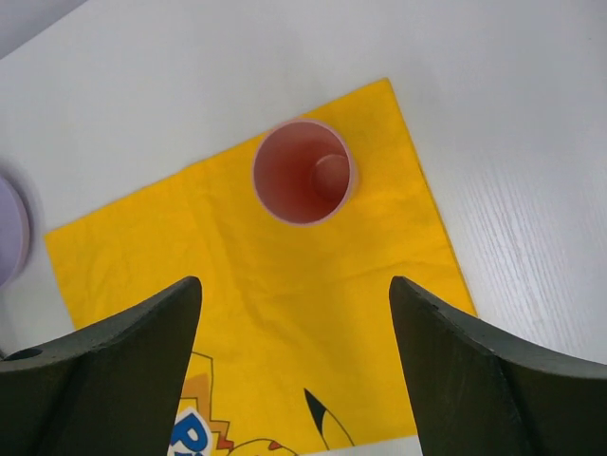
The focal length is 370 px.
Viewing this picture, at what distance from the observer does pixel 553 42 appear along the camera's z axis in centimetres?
35.2

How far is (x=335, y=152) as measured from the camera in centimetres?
41.1

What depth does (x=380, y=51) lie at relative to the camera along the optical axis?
398mm

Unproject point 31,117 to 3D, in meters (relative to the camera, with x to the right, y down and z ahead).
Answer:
(-0.407, -0.170, 0.550)

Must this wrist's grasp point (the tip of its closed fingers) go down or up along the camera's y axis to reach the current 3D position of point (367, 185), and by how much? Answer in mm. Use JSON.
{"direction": "up", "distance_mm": 70}

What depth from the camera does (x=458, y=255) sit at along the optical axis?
0.39 metres

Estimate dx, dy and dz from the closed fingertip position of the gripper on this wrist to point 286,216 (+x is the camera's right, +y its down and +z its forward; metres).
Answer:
(-0.011, -0.033, 0.173)

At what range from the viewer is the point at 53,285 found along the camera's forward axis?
564 mm

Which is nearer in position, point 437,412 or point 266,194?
point 437,412

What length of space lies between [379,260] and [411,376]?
0.30m

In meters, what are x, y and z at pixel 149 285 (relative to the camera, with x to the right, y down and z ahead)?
(-0.212, 0.074, 0.509)

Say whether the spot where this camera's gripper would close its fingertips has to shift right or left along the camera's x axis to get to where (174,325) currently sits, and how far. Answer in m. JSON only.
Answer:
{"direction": "left", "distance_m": 0.037}

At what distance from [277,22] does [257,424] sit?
49.4cm

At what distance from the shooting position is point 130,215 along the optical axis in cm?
50.9

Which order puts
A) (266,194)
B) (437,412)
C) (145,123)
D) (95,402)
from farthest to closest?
1. (145,123)
2. (266,194)
3. (437,412)
4. (95,402)

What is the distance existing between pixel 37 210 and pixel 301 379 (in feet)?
1.54

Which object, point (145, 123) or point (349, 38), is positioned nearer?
point (349, 38)

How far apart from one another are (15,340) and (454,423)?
730 mm

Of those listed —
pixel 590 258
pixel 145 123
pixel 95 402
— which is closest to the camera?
pixel 95 402

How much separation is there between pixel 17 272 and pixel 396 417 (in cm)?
59.8

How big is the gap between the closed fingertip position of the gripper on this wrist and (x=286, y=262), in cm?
29.9

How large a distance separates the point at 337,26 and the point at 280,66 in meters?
0.08

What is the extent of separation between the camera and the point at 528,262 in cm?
37.2

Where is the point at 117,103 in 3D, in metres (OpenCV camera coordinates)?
(-0.254, -0.175, 0.502)

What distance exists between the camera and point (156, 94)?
48.3 cm

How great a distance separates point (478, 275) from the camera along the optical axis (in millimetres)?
387

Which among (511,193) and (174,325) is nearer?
(174,325)
